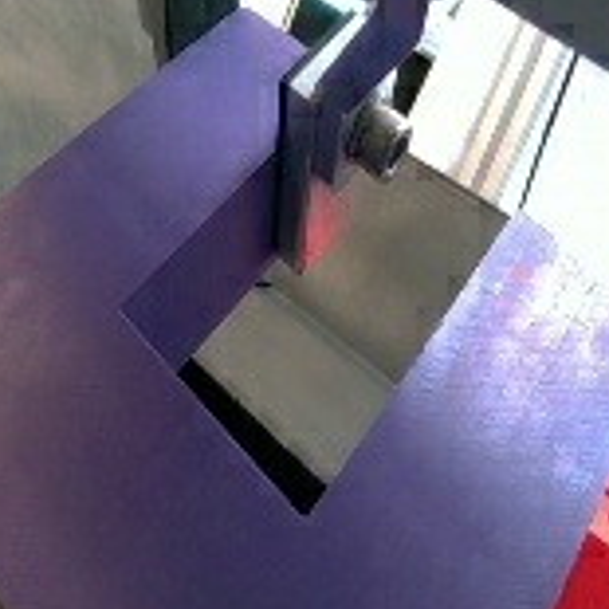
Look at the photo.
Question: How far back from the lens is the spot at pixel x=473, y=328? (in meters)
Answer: 0.107m

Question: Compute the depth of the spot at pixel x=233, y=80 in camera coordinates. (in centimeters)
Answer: 13.0cm

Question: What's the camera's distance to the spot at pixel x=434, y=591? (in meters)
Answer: 0.085m

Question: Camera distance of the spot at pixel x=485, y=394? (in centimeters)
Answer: 10.1cm

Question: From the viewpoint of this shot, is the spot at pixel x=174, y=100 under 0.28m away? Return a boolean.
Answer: true

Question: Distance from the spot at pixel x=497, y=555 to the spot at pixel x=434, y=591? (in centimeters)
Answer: 1.0cm

